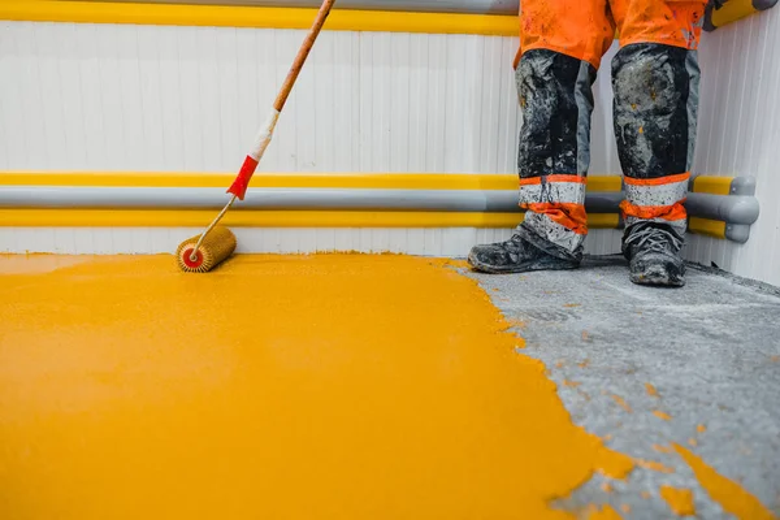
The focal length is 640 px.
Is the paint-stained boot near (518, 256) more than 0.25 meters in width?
No
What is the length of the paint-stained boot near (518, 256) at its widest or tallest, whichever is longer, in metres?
0.29 meters
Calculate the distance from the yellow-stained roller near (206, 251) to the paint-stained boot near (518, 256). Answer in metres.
0.81 meters
